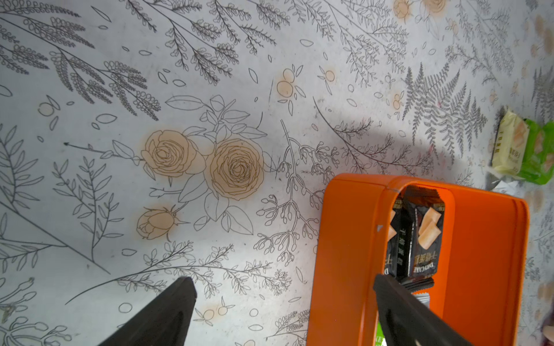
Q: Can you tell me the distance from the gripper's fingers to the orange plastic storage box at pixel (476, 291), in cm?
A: 24.5 centimetres.
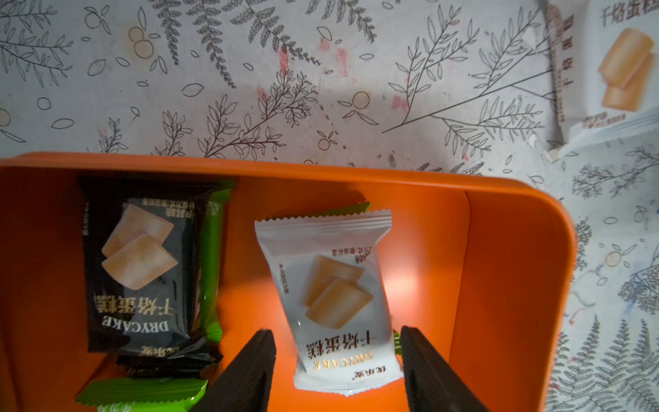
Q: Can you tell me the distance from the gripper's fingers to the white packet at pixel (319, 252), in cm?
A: 3.3 centimetres.
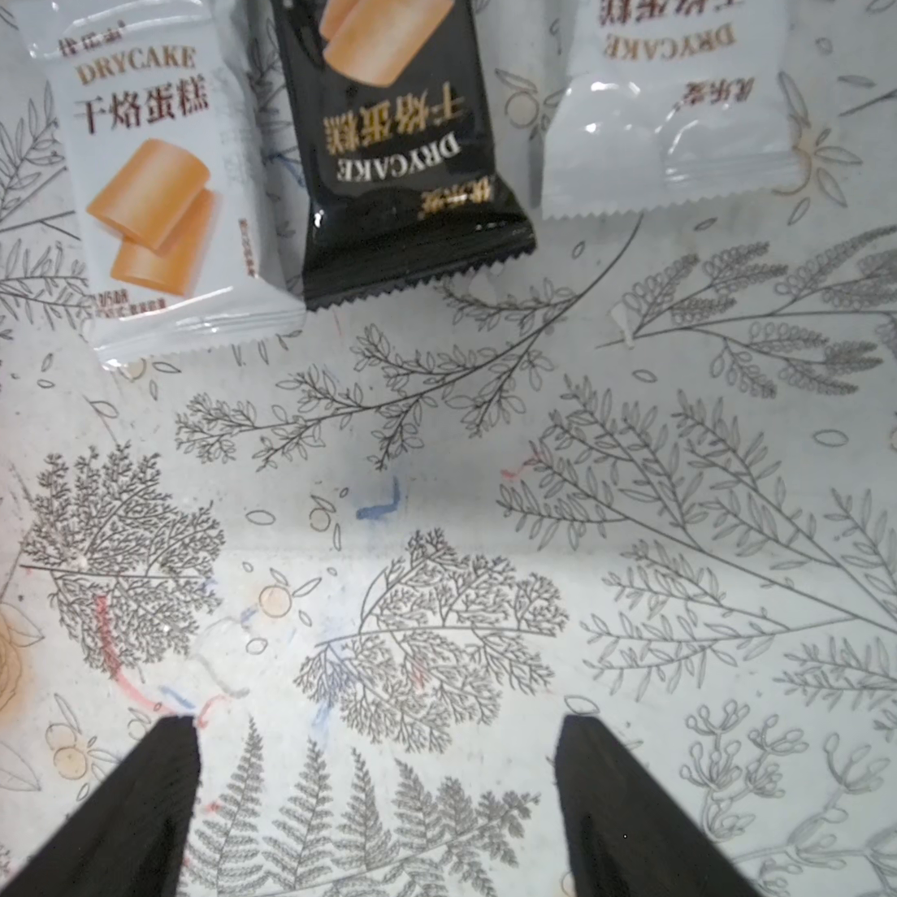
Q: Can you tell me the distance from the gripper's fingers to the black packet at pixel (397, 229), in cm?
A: 9.8 centimetres.
